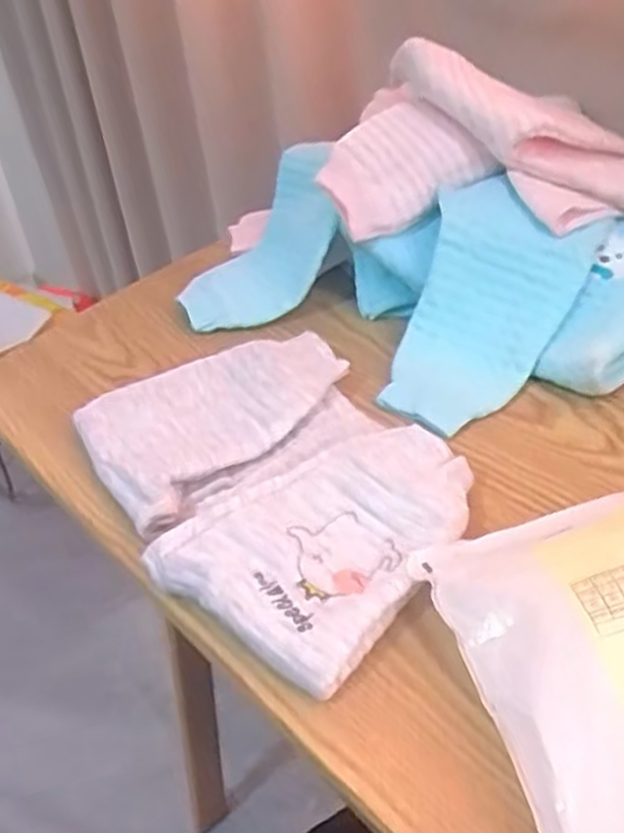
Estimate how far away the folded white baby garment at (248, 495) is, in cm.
50.5
